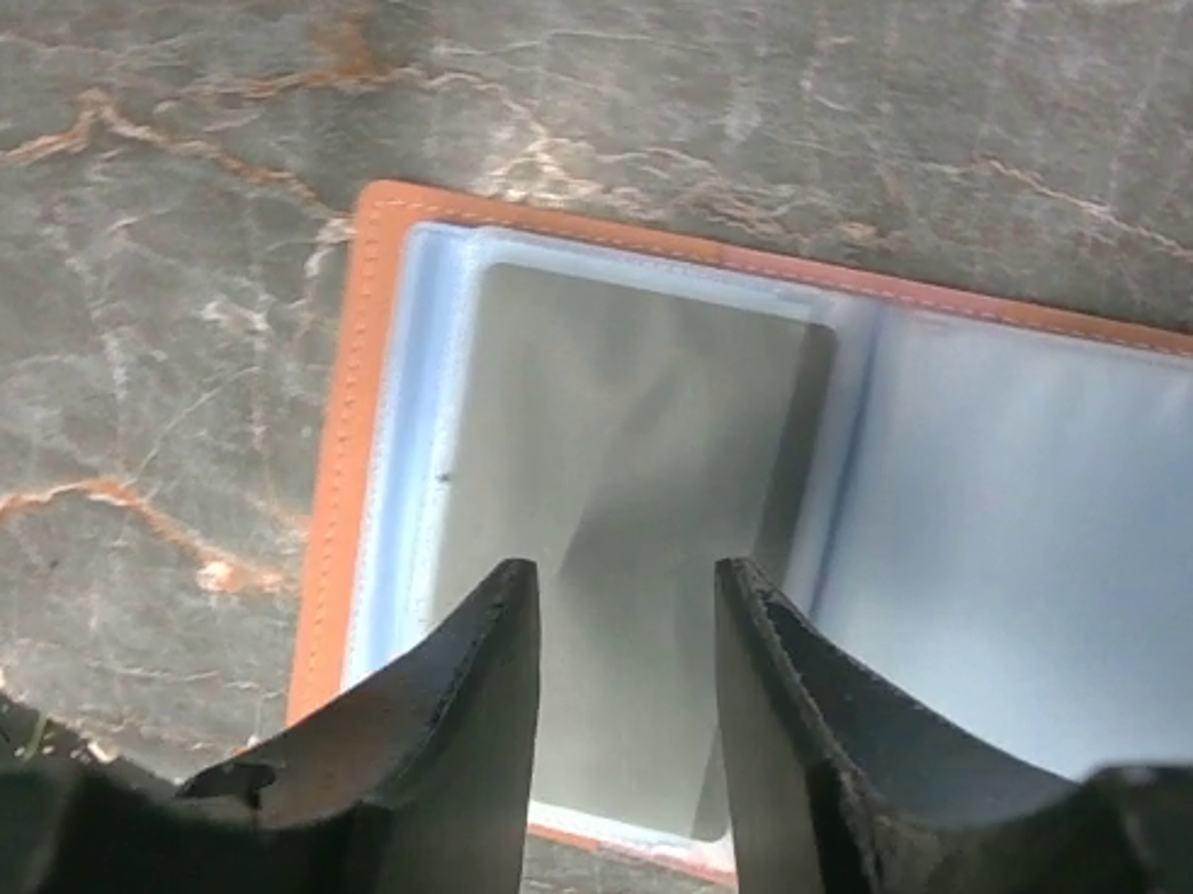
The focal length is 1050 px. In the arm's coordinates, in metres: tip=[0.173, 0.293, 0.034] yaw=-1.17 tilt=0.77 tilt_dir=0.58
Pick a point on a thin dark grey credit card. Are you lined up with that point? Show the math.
Thin dark grey credit card: at (645, 397)
Where the gripper would land, going straight down: (646, 557)
Offset right in the picture ≈ 0.001 m
Offset up in the picture ≈ 0.025 m
Picture right, in the arm's axes = (cos(yaw), sin(yaw)) = (cos(-1.17), sin(-1.17)) = (0.390, -0.921)
Picture up, in the arm's axes = (-sin(yaw), cos(yaw)) = (0.921, 0.390)
Move = offset right * picture right + offset up * picture up = 0.001 * (0.390, -0.921) + 0.025 * (0.921, 0.390) = (0.023, 0.009) m
Goal = tip + move = (0.173, 0.293) + (0.023, 0.009) = (0.196, 0.302) m
Distance to move = sqrt(0.023^2 + 0.009^2) = 0.025 m
Lined up (within 0.02 m)? 0.025 >= 0.02, so no
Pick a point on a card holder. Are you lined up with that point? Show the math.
Card holder: at (1060, 499)
Where the gripper would land, going straight down: (646, 557)
Offset right in the picture ≈ 0.061 m
Offset up in the picture ≈ 0.011 m
Picture right, in the arm's axes = (cos(yaw), sin(yaw)) = (cos(-1.17), sin(-1.17)) = (0.390, -0.921)
Picture up, in the arm's axes = (-sin(yaw), cos(yaw)) = (0.921, 0.390)
Move = offset right * picture right + offset up * picture up = 0.061 * (0.390, -0.921) + 0.011 * (0.921, 0.390) = (0.034, -0.052) m
Goal = tip + move = (0.173, 0.293) + (0.034, -0.052) = (0.207, 0.241) m
Distance to move = sqrt(0.034^2 + (-0.052)^2) = 0.062 m
Lined up (within 0.02 m)? 0.062 >= 0.02, so no
